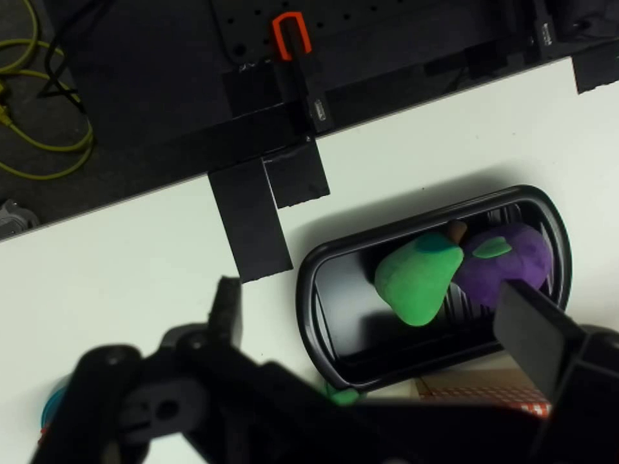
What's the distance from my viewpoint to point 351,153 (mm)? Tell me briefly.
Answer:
Close to 436 millimeters.
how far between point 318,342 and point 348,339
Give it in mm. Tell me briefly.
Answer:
Roughly 48 millimeters in a straight line.
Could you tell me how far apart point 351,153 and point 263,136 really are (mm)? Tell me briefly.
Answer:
Best guess: 108 millimeters.
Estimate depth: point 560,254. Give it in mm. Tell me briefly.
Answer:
I'd say 455 millimeters.
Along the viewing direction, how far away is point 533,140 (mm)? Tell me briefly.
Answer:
Depth: 461 millimeters.
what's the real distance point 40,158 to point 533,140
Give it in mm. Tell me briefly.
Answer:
It's about 1162 millimeters.
